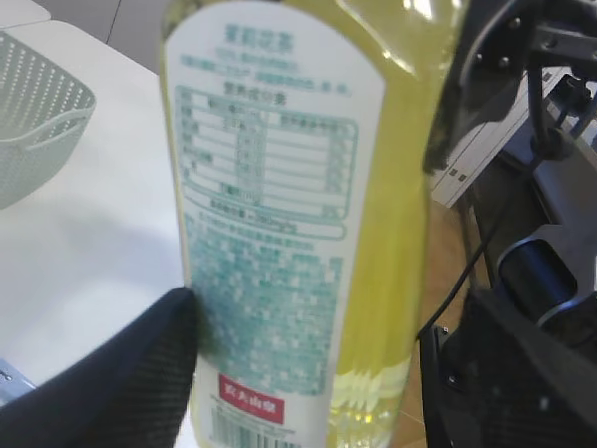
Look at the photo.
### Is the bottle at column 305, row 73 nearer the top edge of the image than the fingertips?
Yes.

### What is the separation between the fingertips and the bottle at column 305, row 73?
Roughly 65 mm.

